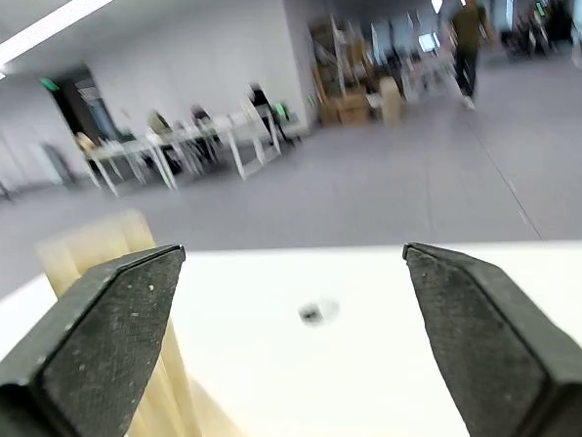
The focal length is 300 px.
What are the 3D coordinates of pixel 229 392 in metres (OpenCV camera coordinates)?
(-0.063, 0.179, 0.298)

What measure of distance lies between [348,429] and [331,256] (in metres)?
0.254

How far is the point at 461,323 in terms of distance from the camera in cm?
6.7

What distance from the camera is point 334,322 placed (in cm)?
34.6

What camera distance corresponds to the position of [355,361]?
293 mm

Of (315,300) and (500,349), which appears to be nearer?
(500,349)

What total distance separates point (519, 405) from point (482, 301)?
1.9cm

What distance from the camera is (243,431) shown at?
256 millimetres

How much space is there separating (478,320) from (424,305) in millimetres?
25

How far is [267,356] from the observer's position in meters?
0.327

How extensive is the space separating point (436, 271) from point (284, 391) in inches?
10.27

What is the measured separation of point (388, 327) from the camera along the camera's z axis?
319mm

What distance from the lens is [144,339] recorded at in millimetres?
74

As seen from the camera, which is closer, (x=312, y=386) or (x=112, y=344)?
(x=112, y=344)

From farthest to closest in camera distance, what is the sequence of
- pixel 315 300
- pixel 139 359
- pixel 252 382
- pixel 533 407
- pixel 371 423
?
pixel 315 300, pixel 252 382, pixel 371 423, pixel 139 359, pixel 533 407

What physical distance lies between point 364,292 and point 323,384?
0.133 m

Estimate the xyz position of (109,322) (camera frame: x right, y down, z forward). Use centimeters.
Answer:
(-3.9, 2.2, 6.3)

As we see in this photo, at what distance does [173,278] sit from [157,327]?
0.017m

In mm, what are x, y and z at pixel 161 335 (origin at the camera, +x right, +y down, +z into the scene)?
(-36, 33, 82)

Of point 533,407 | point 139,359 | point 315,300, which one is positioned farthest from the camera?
point 315,300

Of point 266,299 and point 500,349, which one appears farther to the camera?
point 266,299

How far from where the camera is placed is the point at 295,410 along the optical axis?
263 millimetres

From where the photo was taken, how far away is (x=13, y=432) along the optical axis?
0.139ft
